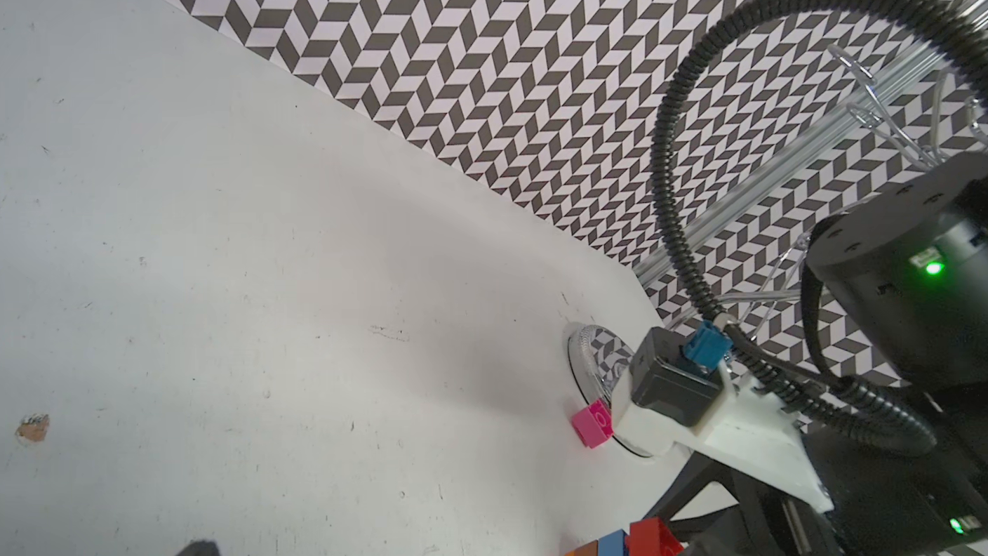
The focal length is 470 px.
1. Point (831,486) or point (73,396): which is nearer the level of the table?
Of point (831,486) and point (73,396), point (73,396) is lower.
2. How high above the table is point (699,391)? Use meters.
Measured up from the table, point (699,391) is at 0.161 metres.
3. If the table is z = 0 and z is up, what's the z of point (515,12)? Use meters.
Relative to the table, the height of point (515,12) is 0.172 metres.
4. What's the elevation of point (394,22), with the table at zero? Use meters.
Point (394,22) is 0.093 metres above the table.
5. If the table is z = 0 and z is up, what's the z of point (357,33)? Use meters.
Relative to the table, the height of point (357,33) is 0.065 metres.
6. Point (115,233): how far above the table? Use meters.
Relative to the table, the height of point (115,233) is 0.000 metres.
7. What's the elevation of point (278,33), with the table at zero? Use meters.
Relative to the table, the height of point (278,33) is 0.023 metres.
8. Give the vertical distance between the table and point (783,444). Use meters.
Relative to the table, the height of point (783,444) is 0.169 metres.
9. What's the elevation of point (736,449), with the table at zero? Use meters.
Measured up from the table, point (736,449) is at 0.155 metres.
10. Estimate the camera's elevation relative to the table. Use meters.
The camera is 0.227 metres above the table.
